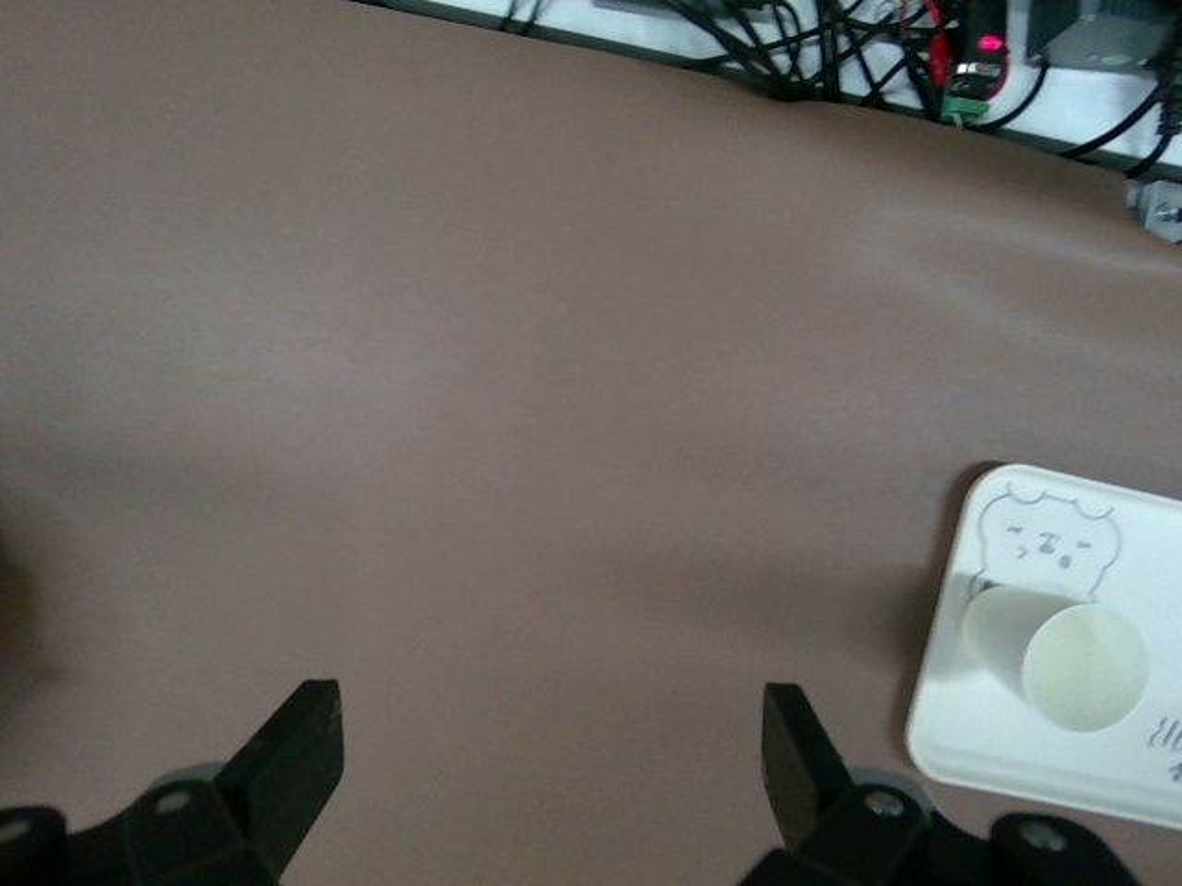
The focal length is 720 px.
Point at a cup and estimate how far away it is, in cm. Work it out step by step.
Pixel: (1073, 656)
Opposite edges: (1020, 697), (1090, 604)
Size in pixels = √((1090 − 1020)² + (697 − 604)²) = 116 px
Physical size ≈ 6.7 cm
Distance from the camera = focal length × physical size / size in pixels = 720 × 6.7 / 116 = 41.6 cm
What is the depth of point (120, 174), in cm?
43.8
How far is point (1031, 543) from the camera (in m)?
0.48
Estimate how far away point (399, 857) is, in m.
0.47
